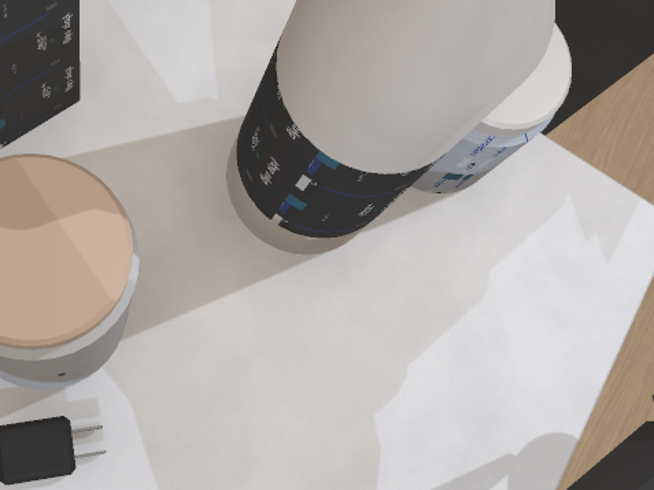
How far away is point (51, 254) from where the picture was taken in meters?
0.386

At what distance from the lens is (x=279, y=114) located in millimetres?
430

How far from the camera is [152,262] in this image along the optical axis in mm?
548

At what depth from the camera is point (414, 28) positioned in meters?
0.327

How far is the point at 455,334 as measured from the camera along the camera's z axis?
57.9cm

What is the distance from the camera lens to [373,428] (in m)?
0.555

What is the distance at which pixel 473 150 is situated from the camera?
1.690 feet

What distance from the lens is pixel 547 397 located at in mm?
583

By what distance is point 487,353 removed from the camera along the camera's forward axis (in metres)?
0.580
